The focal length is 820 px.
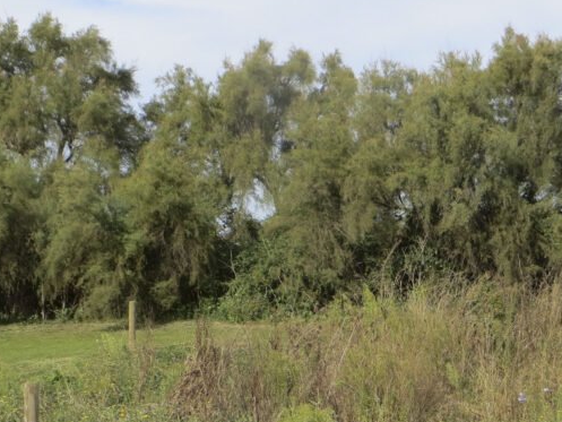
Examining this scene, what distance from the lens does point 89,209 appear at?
21.6m

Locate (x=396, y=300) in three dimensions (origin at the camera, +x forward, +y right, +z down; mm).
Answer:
(10427, 1489, 1151)

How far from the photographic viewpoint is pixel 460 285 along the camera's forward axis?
11938mm

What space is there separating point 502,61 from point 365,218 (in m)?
5.29

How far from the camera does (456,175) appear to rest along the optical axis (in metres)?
20.5

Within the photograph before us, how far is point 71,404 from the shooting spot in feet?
26.6

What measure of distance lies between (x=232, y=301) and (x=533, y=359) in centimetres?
1413

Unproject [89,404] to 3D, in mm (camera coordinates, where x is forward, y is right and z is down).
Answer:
(8191, -1904, 1934)

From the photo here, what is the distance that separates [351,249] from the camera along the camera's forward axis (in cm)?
2221

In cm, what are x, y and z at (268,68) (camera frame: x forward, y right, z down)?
(2838, -39, -481)

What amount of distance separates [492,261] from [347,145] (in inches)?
191

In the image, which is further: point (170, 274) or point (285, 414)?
point (170, 274)

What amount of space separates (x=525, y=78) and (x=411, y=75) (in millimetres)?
3282

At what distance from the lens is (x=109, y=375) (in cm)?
932

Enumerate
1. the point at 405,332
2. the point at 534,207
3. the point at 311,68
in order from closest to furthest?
the point at 405,332 → the point at 534,207 → the point at 311,68

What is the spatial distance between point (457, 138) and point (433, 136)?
0.62 meters

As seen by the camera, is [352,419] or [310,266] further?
[310,266]

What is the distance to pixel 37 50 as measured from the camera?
97.1ft

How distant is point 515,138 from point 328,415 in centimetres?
1430

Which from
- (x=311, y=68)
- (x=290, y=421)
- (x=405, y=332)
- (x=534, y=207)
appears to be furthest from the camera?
(x=311, y=68)

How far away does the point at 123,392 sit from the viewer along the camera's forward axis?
352 inches

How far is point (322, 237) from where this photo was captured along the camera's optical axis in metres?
22.1

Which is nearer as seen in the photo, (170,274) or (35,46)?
(170,274)
